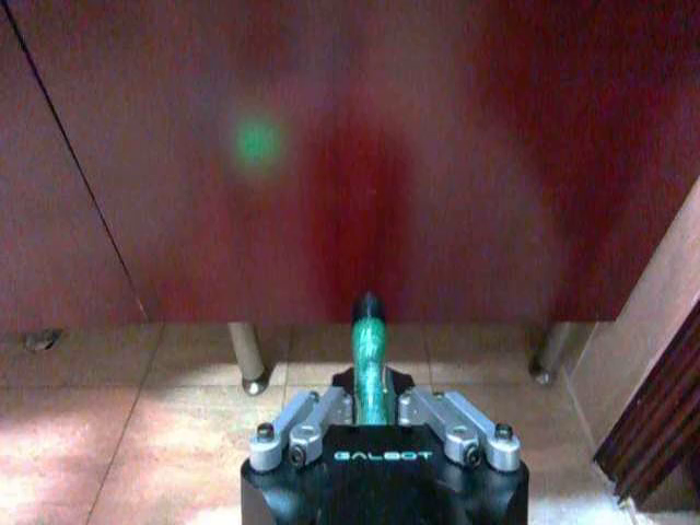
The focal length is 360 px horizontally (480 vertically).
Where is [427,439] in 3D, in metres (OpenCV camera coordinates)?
(0.029, 0.049, 0.140)

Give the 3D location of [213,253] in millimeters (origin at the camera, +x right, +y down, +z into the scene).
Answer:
(-198, -20, 508)

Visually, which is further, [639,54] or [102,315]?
[102,315]

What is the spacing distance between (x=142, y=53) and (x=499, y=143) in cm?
40.1

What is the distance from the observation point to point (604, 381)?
641 millimetres

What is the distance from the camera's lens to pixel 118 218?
1.560 ft

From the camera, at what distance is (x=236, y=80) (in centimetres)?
38.4

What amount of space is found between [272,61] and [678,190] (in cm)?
52.5

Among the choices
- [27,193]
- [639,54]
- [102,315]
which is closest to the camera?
[639,54]

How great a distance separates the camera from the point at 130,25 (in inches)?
13.99

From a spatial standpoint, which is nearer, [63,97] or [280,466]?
[280,466]

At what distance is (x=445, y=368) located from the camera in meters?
0.78

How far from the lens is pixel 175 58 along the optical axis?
0.37 m

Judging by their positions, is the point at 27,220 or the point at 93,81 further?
the point at 27,220

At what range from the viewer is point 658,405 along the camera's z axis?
1.688 feet

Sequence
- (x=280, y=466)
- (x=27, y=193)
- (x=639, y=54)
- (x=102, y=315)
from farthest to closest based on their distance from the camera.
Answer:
(x=102, y=315)
(x=27, y=193)
(x=639, y=54)
(x=280, y=466)

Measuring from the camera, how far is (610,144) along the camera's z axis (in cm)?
42.7

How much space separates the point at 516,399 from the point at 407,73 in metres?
0.58

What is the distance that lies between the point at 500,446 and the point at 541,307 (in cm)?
51.6

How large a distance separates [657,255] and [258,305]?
0.60m

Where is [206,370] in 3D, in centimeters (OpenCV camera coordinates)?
(-31.8, 16.0, 77.6)

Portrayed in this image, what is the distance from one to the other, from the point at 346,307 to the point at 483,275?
0.21 meters

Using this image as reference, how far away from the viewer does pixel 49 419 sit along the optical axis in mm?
710
